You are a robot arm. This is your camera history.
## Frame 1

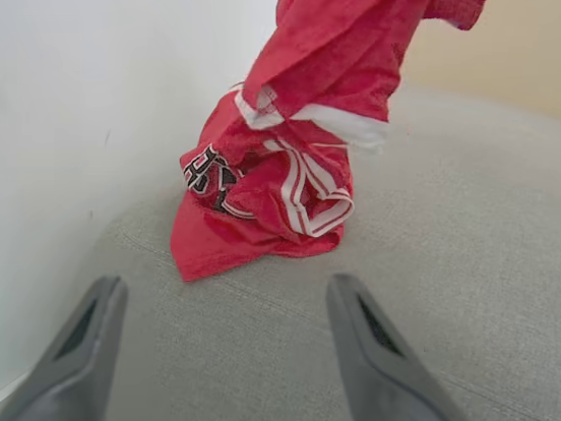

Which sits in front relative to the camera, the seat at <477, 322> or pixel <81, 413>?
pixel <81, 413>
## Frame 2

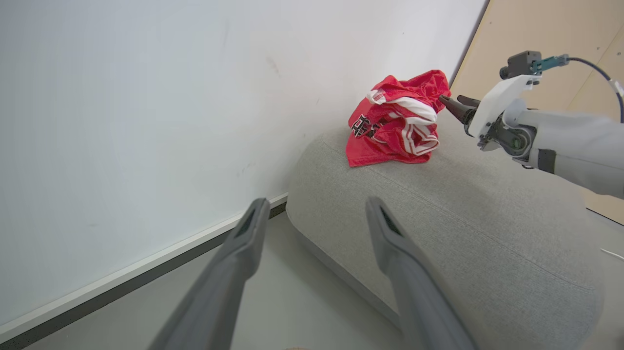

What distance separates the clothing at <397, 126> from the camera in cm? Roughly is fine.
40
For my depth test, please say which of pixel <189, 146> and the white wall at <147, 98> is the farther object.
pixel <189, 146>
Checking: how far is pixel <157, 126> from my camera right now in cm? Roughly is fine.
38
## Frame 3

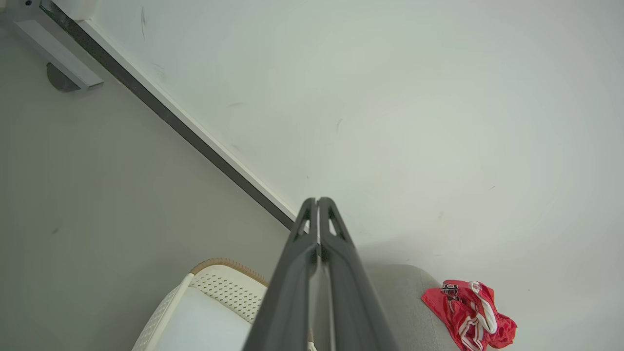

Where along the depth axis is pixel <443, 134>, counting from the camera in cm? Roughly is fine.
58
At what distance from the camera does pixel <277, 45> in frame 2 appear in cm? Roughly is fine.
46
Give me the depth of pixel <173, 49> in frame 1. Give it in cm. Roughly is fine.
68
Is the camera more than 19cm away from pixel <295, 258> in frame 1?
Yes
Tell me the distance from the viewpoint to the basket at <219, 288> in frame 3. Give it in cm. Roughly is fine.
47
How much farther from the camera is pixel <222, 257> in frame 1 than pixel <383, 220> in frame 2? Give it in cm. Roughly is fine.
33
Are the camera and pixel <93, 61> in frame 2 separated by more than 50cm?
No
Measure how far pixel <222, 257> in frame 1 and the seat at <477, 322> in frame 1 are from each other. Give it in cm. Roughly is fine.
21
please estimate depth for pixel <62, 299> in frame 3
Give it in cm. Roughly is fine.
34
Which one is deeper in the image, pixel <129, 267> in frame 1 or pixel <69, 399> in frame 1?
pixel <129, 267> in frame 1
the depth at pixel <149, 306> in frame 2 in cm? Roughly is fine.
47
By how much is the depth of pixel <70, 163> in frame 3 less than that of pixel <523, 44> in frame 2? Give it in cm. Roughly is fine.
76
